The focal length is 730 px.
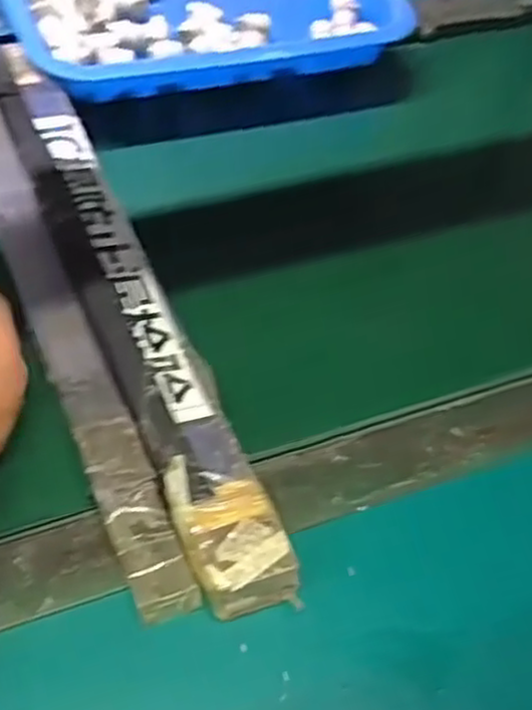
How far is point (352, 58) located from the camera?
0.723 metres

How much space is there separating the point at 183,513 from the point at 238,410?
72.8 cm

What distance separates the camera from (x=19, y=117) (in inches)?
23.31

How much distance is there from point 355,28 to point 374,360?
15.43 inches

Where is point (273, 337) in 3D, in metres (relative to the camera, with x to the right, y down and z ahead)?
(0.008, -0.015, 1.074)

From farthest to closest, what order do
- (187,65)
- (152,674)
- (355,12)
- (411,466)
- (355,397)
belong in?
(355,397) > (355,12) > (187,65) > (411,466) > (152,674)

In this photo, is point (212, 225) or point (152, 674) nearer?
point (152, 674)

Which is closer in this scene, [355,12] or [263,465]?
[263,465]

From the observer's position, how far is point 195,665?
1.335 ft

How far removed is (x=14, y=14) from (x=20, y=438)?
404 millimetres

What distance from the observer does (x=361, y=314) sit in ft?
3.286

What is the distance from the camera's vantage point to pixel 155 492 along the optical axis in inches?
15.84

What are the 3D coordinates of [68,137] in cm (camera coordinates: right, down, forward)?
(-14.9, -15.5, 57.7)

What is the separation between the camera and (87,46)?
2.190 ft

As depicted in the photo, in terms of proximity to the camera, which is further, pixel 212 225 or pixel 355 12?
pixel 212 225

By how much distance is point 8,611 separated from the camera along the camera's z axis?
352 millimetres

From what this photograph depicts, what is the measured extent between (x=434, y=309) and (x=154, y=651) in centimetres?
62.5

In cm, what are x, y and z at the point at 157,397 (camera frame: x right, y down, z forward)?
(-6.4, 2.7, 42.6)

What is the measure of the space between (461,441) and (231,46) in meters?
0.418

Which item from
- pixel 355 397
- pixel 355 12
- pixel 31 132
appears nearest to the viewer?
pixel 31 132

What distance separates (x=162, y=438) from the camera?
15.74 inches

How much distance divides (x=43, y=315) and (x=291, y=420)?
0.638 m

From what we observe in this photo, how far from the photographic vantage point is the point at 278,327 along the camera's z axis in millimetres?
1069
